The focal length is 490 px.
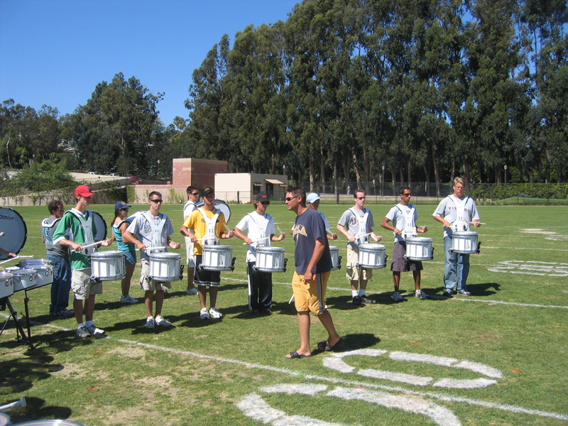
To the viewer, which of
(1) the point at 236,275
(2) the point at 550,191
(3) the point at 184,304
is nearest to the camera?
(3) the point at 184,304

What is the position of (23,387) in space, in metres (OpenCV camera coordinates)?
(-2.71, 1.81, 5.05)

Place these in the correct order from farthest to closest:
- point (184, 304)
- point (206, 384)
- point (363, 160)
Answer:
point (363, 160)
point (184, 304)
point (206, 384)

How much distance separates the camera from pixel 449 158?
197ft

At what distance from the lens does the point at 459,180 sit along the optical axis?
29.2 ft

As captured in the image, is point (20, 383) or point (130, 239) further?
point (130, 239)

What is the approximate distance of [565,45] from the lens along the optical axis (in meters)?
57.8

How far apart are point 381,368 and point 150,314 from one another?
3479 millimetres

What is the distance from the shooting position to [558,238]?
1841cm

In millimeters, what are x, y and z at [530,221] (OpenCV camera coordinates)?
(13671, 454, 27000)

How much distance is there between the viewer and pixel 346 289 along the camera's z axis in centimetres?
991

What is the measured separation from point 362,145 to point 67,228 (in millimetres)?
58490

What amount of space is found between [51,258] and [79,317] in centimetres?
195

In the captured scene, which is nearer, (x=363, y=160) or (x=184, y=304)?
(x=184, y=304)

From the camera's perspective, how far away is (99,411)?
4.49m

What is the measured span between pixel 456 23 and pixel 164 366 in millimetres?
64497

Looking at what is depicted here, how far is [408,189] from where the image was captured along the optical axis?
9.36 m

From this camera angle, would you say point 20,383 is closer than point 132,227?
Yes

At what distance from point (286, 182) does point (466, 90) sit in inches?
1051

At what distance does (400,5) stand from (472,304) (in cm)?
6209

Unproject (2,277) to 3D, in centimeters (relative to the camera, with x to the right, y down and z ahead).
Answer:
(-310, 72, 536)

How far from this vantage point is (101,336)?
681 centimetres

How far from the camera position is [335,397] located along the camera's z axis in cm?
475
